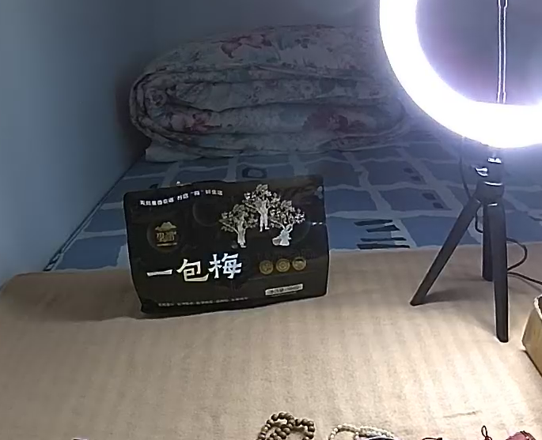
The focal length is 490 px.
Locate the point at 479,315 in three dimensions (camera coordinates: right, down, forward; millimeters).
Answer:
(255, 111, 549)

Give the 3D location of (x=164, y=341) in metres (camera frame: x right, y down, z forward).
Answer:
(-0.123, 0.136, 0.537)

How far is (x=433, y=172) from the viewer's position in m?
1.093

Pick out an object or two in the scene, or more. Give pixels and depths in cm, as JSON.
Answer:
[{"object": "black printed pouch", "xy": [229, 254], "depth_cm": 57.7}, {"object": "tripod", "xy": [502, 31], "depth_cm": 43.3}]

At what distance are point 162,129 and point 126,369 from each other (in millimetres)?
847

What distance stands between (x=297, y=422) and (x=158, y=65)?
1014 mm

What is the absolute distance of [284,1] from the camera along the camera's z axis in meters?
1.560

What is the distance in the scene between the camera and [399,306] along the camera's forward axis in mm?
579

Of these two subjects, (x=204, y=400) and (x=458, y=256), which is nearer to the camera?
(x=204, y=400)

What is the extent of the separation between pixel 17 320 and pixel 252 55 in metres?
0.858

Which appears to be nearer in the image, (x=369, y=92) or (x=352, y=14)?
(x=369, y=92)

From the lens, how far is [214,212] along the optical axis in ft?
1.868

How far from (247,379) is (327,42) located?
97.3 cm

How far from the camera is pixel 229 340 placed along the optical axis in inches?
21.02

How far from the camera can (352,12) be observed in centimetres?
156.7

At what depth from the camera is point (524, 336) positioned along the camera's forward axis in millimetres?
476

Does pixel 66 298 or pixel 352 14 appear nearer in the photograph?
pixel 66 298

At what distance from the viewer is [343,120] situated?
1.258m
